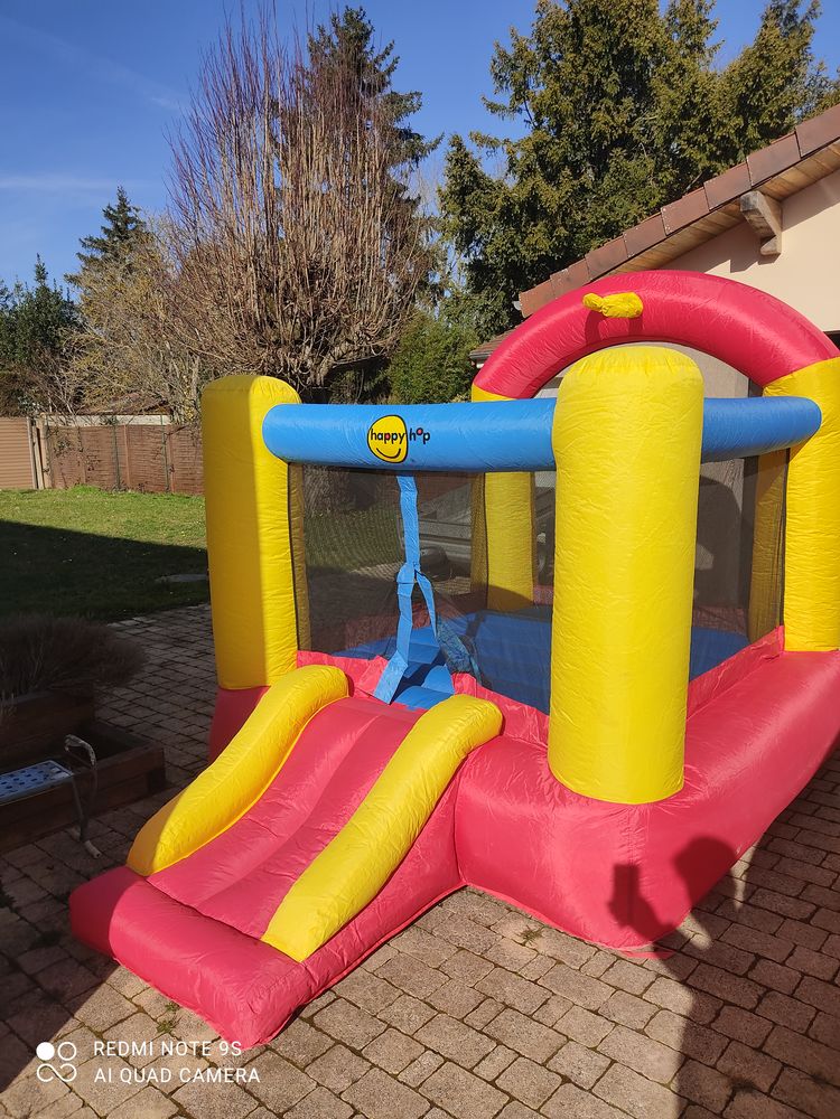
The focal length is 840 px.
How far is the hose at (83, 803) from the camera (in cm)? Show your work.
Edge pixels: (77, 735), (96, 859)
Actual size ≈ 47.3 cm
Size in pixels = √((96 - 77)² + (859 - 735)²) = 125 px
Depth = focal length × actual size / size in pixels = 840 × 47.3 / 125 = 317.9 cm
